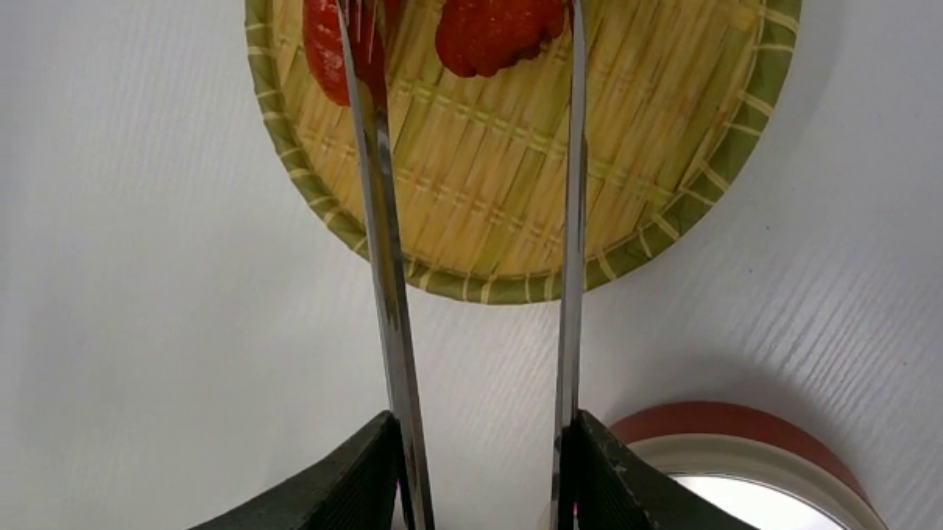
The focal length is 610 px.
what sideways move puts the gripper in line with the round woven plate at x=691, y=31 (millimetres)? Number only. Use signs: + is left.
-61
How far must I push the gripper forward so the fingertips line up with the round woven plate (millimetres)? Number only.
102
